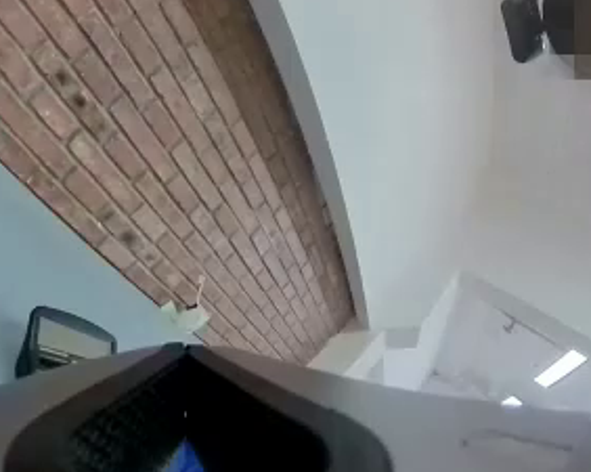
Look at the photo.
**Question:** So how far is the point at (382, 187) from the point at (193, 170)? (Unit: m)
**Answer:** 0.73

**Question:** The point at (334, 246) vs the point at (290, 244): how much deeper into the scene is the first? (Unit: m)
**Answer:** 0.25

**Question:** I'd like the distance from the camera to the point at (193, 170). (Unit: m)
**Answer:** 0.77

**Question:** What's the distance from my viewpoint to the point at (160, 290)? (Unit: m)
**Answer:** 0.87

